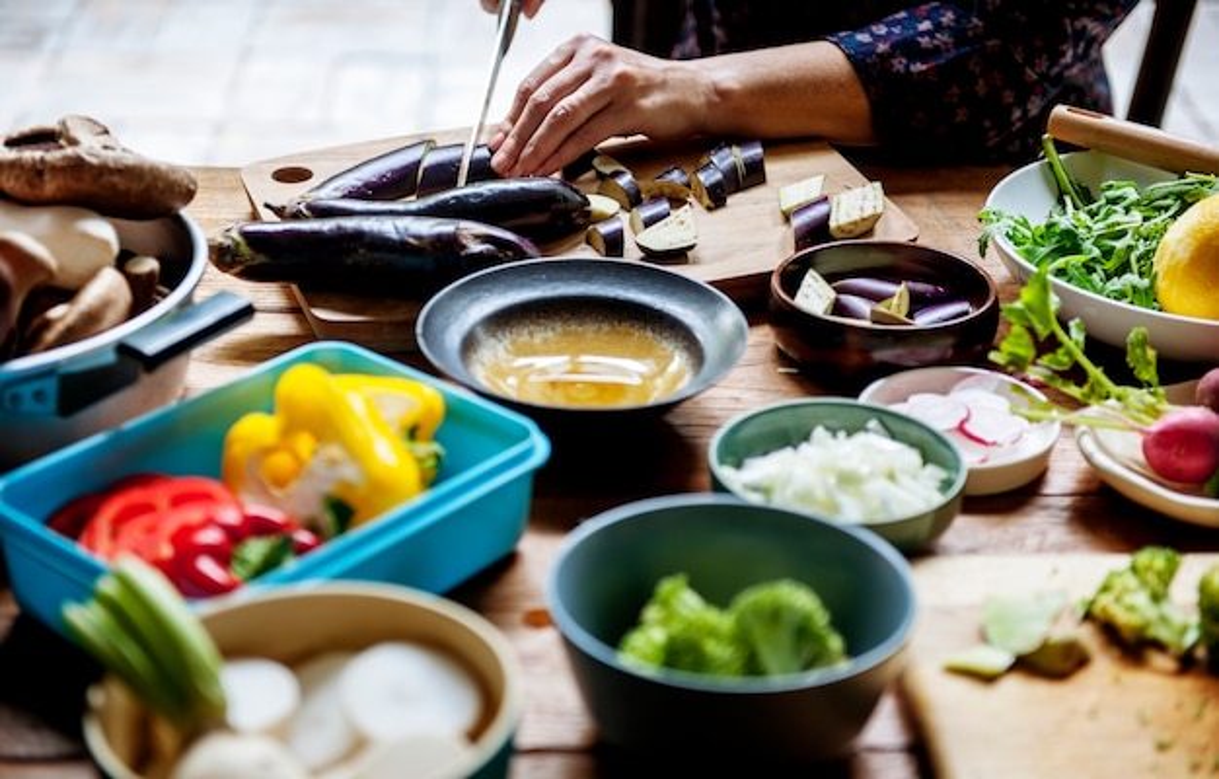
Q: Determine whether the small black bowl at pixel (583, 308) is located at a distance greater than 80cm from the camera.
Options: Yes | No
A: Yes
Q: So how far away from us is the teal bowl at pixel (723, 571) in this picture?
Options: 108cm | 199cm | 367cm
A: 108cm
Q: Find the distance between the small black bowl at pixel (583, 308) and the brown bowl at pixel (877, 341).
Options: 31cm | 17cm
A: 17cm
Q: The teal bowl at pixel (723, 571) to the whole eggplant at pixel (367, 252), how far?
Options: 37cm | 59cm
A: 37cm
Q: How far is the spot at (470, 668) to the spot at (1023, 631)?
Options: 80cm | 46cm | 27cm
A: 27cm
